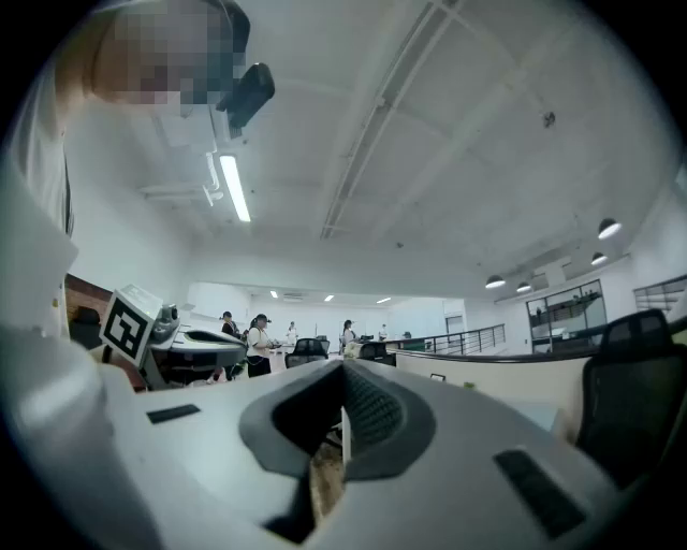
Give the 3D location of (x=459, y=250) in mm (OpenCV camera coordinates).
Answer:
(3459, -784, 4266)

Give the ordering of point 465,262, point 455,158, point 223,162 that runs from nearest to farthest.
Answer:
1. point 223,162
2. point 455,158
3. point 465,262

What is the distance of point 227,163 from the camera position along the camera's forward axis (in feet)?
4.224

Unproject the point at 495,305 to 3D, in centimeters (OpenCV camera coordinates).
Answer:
(590.4, 113.4, 497.5)

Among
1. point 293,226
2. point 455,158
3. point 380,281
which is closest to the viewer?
point 455,158

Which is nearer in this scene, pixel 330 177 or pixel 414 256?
pixel 330 177

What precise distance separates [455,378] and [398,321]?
4.352 metres

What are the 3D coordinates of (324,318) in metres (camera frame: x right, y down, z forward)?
(-0.662, 1.349, 5.115)

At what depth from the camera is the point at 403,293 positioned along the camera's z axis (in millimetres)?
3916

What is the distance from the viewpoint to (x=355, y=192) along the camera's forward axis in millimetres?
2695

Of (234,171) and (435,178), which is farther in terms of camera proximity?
(435,178)

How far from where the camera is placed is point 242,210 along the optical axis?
1.957 metres

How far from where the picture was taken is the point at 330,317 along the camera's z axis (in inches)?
203.26

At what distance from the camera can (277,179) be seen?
220.2 cm

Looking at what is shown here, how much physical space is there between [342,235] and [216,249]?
9.816 ft

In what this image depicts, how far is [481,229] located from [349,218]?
3.346 meters

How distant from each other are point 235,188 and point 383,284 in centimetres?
341.4

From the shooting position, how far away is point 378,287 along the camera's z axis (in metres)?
3.792

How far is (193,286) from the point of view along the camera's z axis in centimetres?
291.6

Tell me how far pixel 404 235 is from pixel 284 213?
2.803 meters

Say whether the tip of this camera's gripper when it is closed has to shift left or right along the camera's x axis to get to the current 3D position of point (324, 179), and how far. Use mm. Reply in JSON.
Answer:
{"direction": "left", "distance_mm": 309}

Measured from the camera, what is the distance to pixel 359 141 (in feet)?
5.201

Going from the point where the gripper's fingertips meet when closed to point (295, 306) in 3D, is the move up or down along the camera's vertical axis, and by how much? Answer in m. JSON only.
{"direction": "down", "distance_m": 0.896}

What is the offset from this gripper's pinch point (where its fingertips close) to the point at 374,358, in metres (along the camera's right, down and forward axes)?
(0.312, 0.809, 1.489)

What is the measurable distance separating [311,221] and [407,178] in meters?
2.004

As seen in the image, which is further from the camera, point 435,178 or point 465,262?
point 465,262

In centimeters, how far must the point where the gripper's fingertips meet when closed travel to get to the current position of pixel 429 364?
161.2
